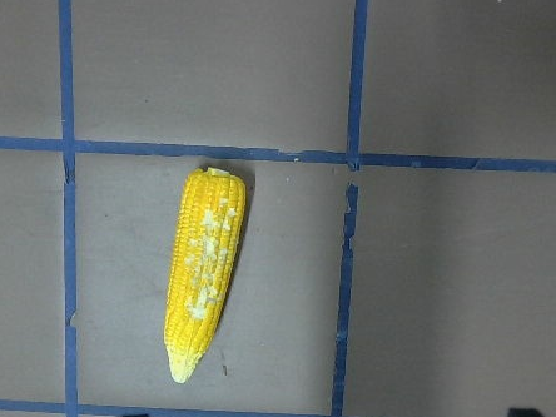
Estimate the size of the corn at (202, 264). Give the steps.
Real span ≈ 18.3 cm
Edges: (181, 383), (219, 171)
Span in the image = √((219 − 181)² + (383 − 171)²) = 215 px
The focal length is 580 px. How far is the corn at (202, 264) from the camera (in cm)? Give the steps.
Distance = focal length × real span ÷ span in the image = 580 × 18.3 ÷ 215 = 49.4 cm
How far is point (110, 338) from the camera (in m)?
0.51
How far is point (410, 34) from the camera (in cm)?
46.6
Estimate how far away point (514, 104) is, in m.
0.47
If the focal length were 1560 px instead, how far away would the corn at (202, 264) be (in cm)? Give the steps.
Distance = focal length × real span ÷ span in the image = 1560 × 18.3 ÷ 215 = 132.8 cm
